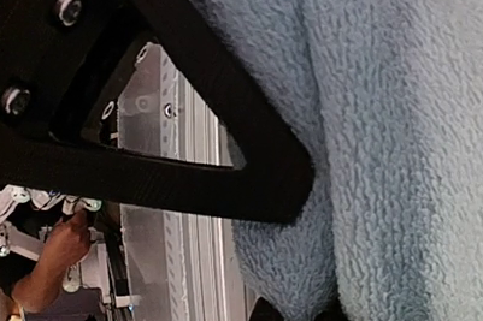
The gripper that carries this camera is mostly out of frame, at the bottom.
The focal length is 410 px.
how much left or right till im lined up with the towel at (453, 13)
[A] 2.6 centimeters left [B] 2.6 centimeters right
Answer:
B
